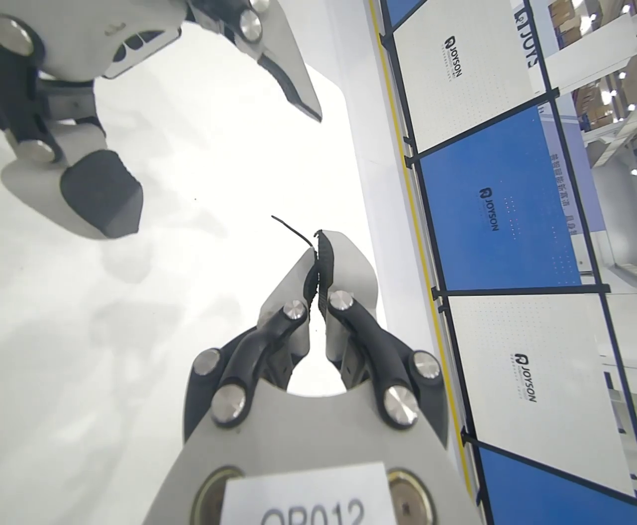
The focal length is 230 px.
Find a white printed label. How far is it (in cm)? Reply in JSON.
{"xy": [304, 497], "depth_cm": 4.3}
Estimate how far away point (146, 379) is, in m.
0.225
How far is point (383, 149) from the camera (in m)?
1.961
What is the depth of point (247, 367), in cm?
6.6
